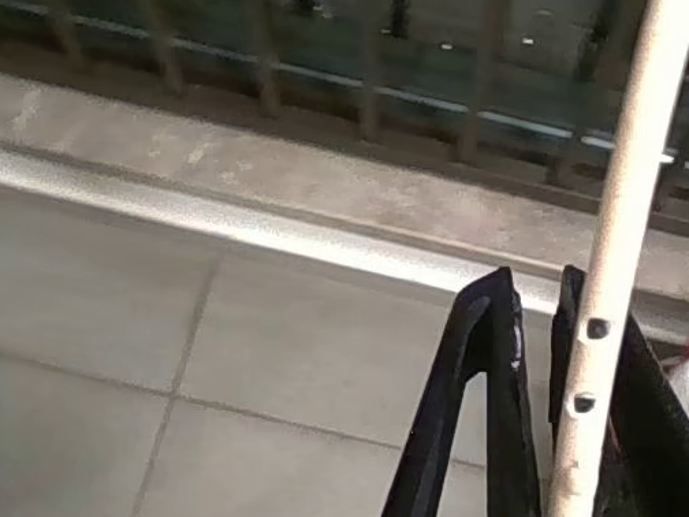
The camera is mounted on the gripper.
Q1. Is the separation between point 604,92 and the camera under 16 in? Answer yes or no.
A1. no

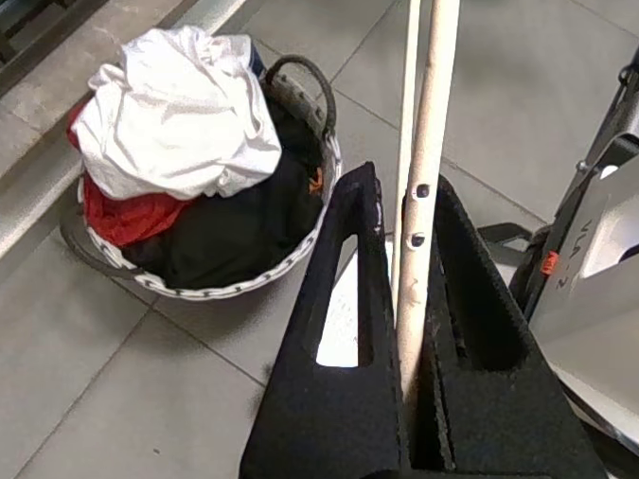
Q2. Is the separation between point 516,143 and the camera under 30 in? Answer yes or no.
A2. no

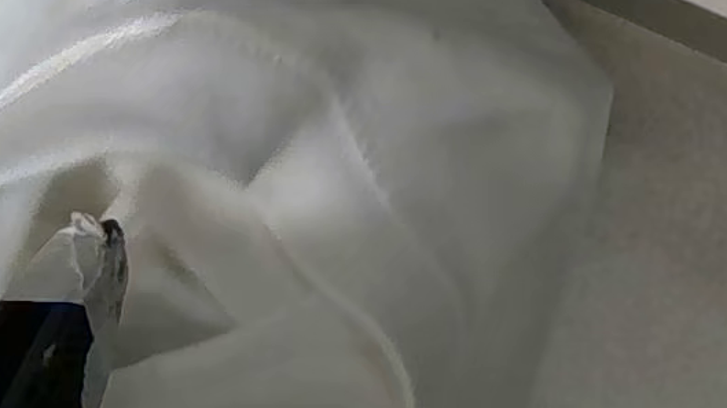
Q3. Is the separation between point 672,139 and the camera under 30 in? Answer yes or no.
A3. yes

